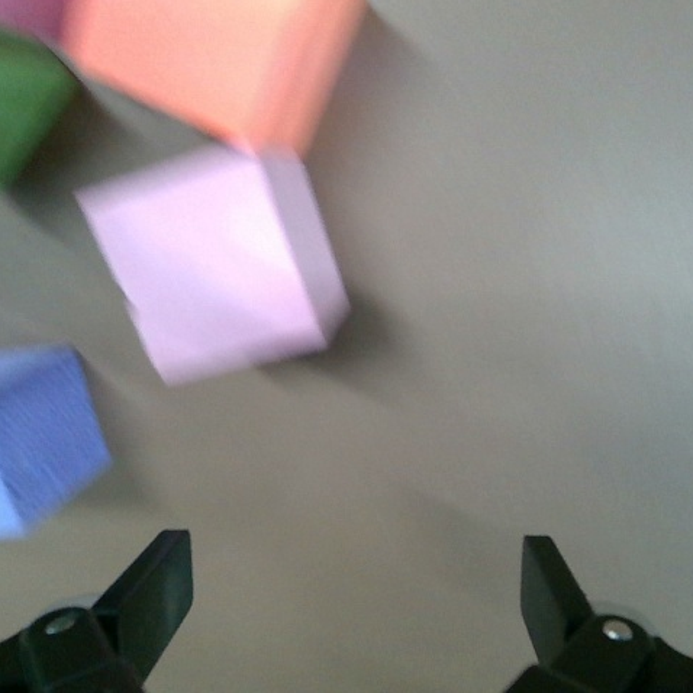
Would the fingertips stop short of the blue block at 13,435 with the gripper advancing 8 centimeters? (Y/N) N
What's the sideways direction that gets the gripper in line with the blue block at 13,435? left
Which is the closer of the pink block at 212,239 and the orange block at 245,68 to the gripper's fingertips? pink block
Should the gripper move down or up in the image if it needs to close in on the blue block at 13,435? up
